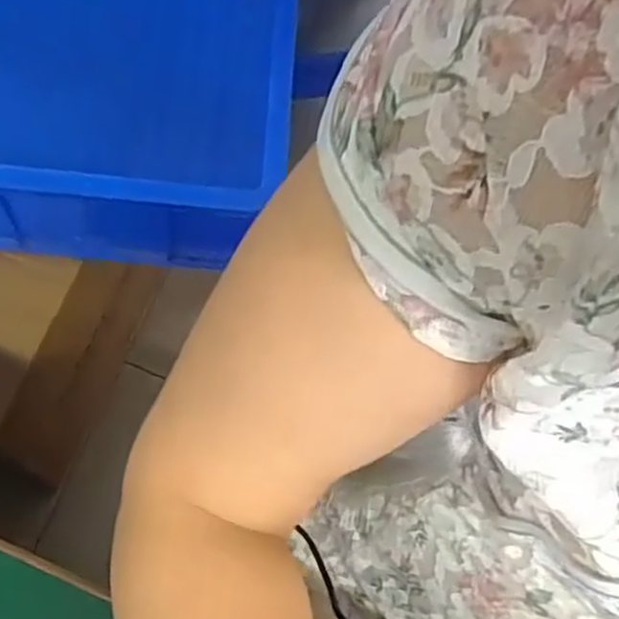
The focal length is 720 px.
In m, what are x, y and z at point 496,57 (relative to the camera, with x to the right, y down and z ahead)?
(0.035, -0.049, 0.162)

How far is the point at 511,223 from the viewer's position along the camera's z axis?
172mm

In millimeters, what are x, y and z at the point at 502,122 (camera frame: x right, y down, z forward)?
(36, -36, 163)

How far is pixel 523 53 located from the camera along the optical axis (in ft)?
0.523

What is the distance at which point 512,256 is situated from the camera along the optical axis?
0.176 metres

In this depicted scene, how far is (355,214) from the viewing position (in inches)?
7.58

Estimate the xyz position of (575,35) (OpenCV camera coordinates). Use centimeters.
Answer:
(4.7, -4.9, 15.4)

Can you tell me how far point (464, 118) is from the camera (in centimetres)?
16.9

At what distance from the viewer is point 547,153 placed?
0.162m

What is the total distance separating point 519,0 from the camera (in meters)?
0.160

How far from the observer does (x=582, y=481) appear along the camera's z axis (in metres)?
0.220

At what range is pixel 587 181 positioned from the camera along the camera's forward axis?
0.163 metres

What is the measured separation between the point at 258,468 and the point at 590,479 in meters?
0.099

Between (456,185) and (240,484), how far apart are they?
12.7 cm
